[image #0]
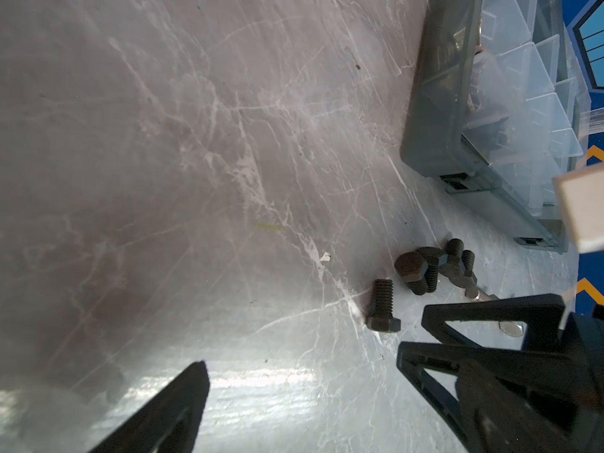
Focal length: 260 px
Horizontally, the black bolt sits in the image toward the right.
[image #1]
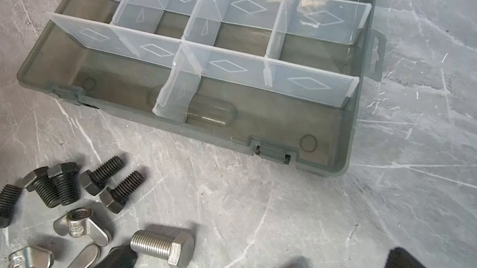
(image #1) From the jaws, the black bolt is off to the left as seen in the photo.
